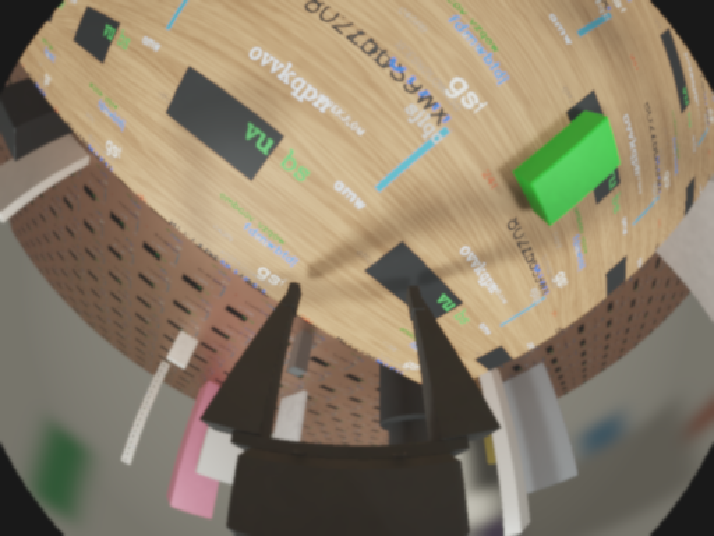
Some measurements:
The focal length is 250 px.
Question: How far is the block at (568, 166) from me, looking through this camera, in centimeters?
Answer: Its depth is about 8.0 centimeters.

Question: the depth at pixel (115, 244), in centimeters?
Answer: That's 115.9 centimeters.

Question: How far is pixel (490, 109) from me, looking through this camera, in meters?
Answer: About 0.087 meters.

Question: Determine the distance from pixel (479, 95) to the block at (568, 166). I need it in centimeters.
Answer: Around 5.4 centimeters, point to point.

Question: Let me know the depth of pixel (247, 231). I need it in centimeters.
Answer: It's 13.5 centimeters away.

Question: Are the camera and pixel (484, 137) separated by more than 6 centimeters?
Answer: Yep.

